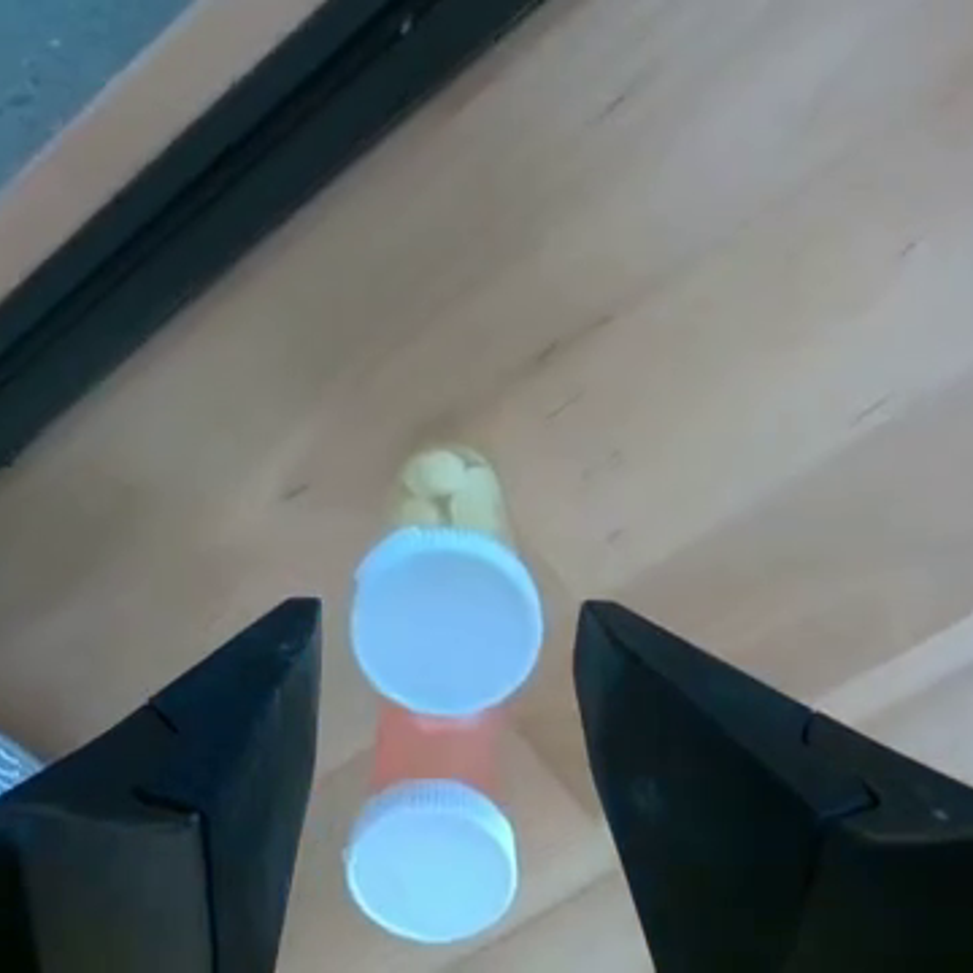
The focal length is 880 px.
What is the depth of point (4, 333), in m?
0.150
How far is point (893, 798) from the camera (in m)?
0.060
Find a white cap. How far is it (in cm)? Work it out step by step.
Location: (433, 836)
Edge pixels: (347, 862), (514, 862)
Size in pixels = 514 − 347 = 167 px
Physical size ≈ 2.5 cm
Distance = focal length × physical size / size in pixels = 880 × 2.5 / 167 = 13.2 cm
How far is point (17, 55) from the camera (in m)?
0.847
